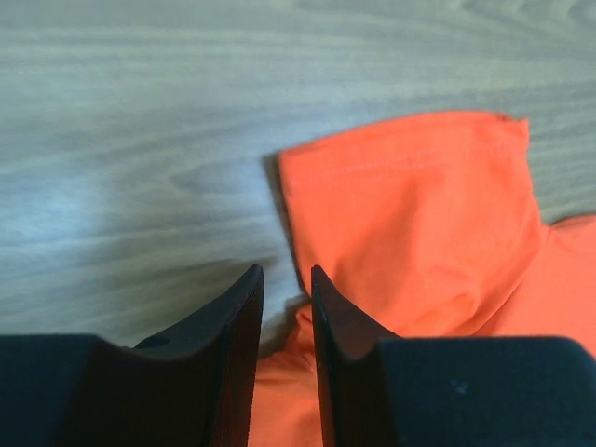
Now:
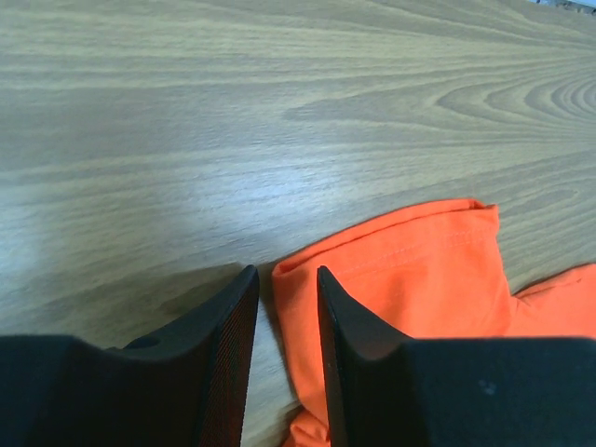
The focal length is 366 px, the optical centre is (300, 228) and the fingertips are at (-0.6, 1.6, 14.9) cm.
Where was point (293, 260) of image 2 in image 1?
[301, 150]
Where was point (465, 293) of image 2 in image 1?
[488, 210]
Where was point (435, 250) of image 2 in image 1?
[455, 160]
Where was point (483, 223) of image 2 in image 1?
[511, 137]
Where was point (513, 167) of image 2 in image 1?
[551, 85]
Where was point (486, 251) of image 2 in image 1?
[513, 168]
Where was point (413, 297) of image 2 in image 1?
[428, 203]
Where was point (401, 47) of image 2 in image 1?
out of view
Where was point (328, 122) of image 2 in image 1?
[341, 17]
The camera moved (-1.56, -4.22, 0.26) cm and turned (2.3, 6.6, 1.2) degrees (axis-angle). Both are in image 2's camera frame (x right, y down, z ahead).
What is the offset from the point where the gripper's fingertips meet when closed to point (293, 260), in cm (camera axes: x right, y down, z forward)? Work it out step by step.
Same point in image 1: (301, 150)
Lens distortion: small
Corrected for the turn = (301, 150) rotated by (-2.3, -6.6, -1.2) degrees = (257, 165)
Shift in y = 165 - 260 = -95 px
Pixels from centre = 165 - 228 = -63 px
Depth = (focal length · move down - pixels from centre · move ahead) / shift = (366 · (-4.22) - (-63) · 0.26) / (-95) = (-1544.52 - (-16.38)) / (-95) = -1528.14 / (-95) = 16.1 cm
Right of the camera = (x - centre x) · depth / focal length = (293 - 300) · 16.1 / 366 = -0.3 cm
Down from the camera = (y - centre y) · depth / focal length = (260 - 228) · 16.1 / 366 = 1.4 cm
Offset = (right, down, depth) - fingertips = (-0.3, 1.4, 16.1) - (-0.6, 1.6, 14.9) = (0.3, -0.2, 1.2) cm
Would closing now pinch that exact spot? maybe
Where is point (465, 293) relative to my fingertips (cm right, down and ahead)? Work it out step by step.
Same point in image 1: (488, 210)
Lens distortion: small
Corrected for the turn = (488, 210) rotated by (-2.3, -6.6, -1.2) degrees = (437, 222)
Shift in y = 222 - 293 = -71 px
Pixels from centre = 222 - 228 = -6 px
Depth = (focal length · move down - pixels from centre · move ahead) / shift = (366 · (-4.22) - (-6) · 0.26) / (-71) = (-1544.52 - (-1.56)) / (-71) = -1542.96 / (-71) = 21.7 cm
Right of the camera = (x - centre x) · depth / focal length = (465 - 300) · 21.7 / 366 = 9.8 cm
Down from the camera = (y - centre y) · depth / focal length = (293 - 228) · 21.7 / 366 = 3.9 cm
Offset = (right, down, depth) - fingertips = (9.8, 3.9, 21.7) - (-0.6, 1.6, 14.9) = (10.4, 2.3, 6.8) cm
Would closing now pinch that exact spot? no
